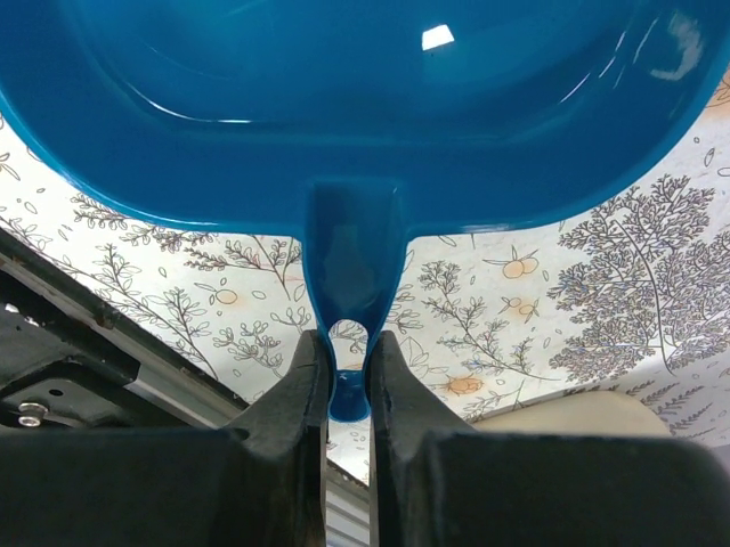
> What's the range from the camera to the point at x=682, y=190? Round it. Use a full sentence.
The range from the camera to the point at x=682, y=190 is 19 centimeters.
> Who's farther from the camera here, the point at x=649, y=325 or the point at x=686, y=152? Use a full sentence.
From the camera's viewpoint, the farther of the point at x=649, y=325 and the point at x=686, y=152 is the point at x=649, y=325.
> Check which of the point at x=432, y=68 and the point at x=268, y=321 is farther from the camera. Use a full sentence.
Of the point at x=432, y=68 and the point at x=268, y=321, the more remote from the camera is the point at x=268, y=321.
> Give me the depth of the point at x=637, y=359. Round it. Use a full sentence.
The point at x=637, y=359 has a depth from the camera of 28 centimeters.
